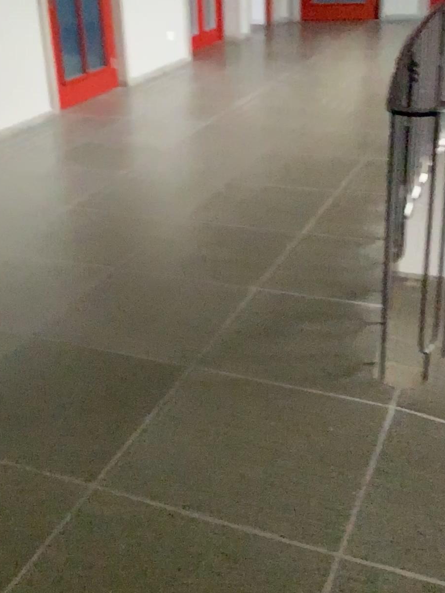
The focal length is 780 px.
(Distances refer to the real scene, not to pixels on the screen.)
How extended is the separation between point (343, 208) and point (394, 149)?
95 centimetres

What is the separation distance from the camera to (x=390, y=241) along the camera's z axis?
10.7 feet

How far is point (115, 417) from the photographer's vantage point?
2466 mm

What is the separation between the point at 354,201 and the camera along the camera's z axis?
425 centimetres

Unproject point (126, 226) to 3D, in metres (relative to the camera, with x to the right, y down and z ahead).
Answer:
(-0.49, -0.36, 3.98)

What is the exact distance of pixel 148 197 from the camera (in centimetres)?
438

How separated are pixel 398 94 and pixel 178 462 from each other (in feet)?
6.08

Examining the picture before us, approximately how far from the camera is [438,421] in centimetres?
242

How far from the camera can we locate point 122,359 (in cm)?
278

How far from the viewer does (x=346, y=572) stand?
1883mm

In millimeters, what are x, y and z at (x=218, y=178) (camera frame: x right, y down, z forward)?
(-24, -698, 4637)

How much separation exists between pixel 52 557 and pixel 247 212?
8.18ft

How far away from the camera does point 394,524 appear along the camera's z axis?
203 centimetres

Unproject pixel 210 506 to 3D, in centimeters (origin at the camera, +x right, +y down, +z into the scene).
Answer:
(-3, 55, 211)

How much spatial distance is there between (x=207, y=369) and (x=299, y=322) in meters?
0.48

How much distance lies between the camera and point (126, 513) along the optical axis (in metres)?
2.09

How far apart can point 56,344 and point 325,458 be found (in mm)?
1118
